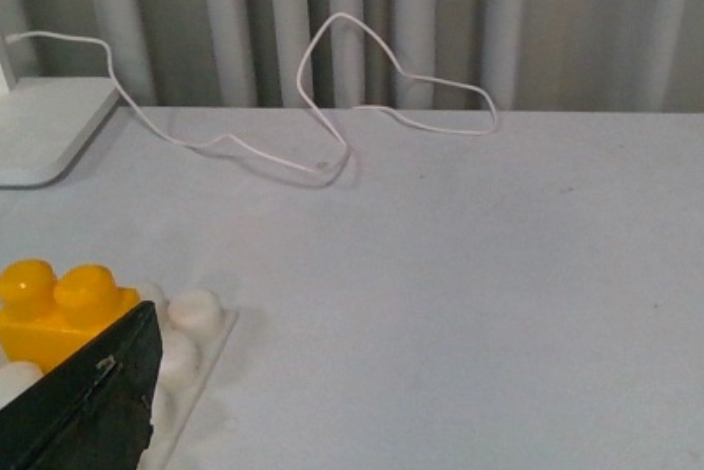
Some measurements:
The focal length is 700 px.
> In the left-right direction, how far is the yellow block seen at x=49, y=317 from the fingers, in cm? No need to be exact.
15cm left.
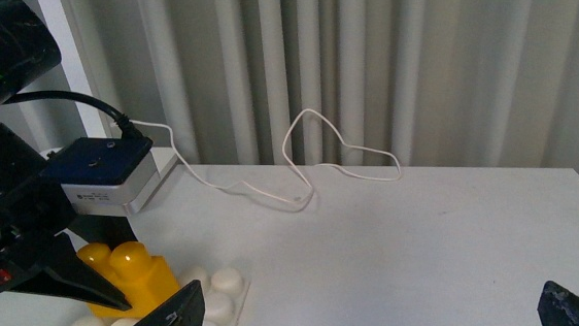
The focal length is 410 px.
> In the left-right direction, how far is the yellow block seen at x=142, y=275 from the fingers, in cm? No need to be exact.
14cm left.
